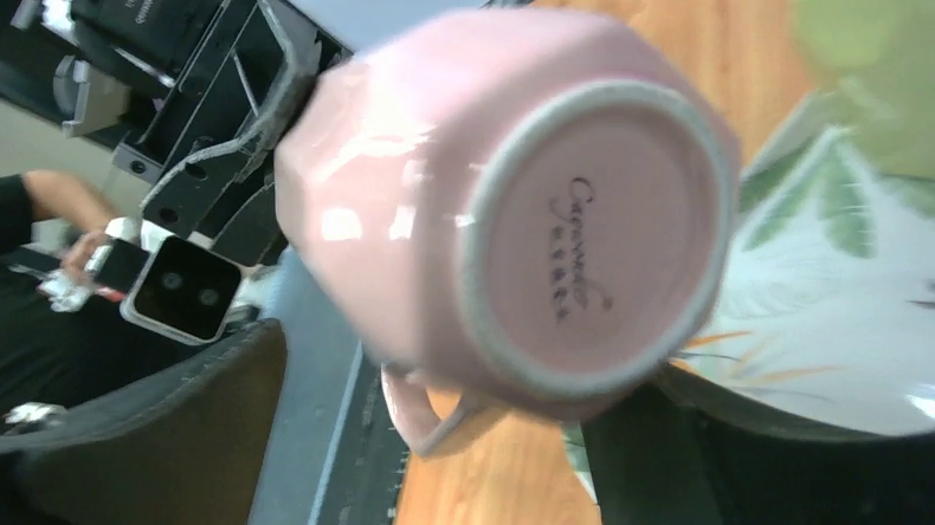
The pink mug seen at (508, 159) lies roughly 4 inches from the fingertips.
